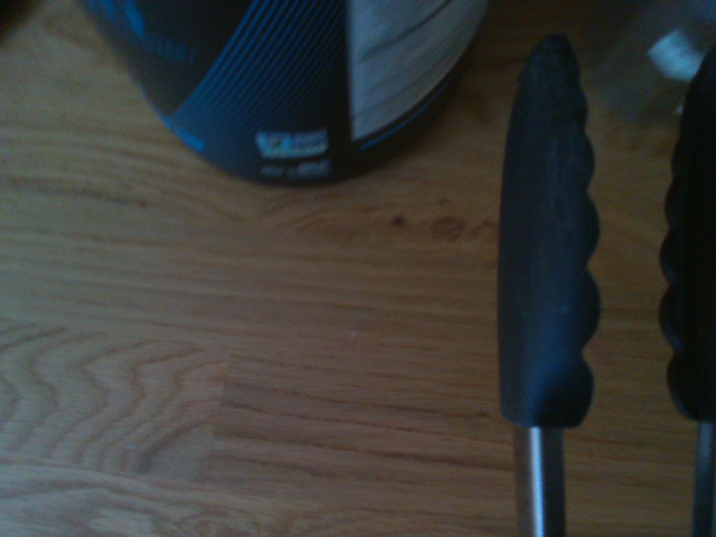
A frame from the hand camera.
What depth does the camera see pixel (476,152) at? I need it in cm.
Approximately 27.7 cm.
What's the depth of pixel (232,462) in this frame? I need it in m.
0.266 m or so.
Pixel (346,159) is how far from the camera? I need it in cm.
23.8 cm, roughly.
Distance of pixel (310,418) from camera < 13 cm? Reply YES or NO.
NO
